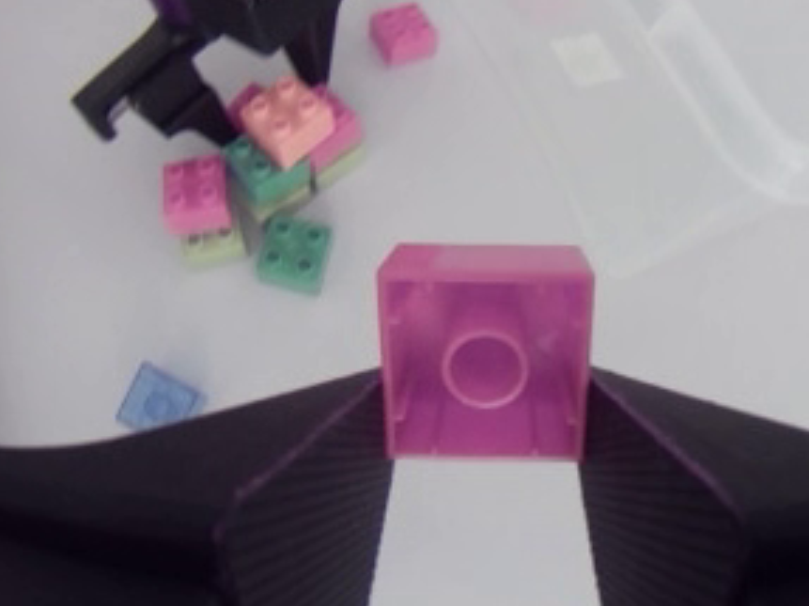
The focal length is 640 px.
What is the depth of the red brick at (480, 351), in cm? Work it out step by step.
Real size ≈ 3.1 cm
Endpoints: (380, 350), (586, 353)
Size in pixels = √((586 − 380)² + (353 − 350)²) = 206 px
Depth = focal length × real size ÷ size in pixels = 640 × 3.1 ÷ 206 = 9.6 cm
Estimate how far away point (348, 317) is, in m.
0.309
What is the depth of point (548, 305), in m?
0.094
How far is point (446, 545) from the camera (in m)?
0.271
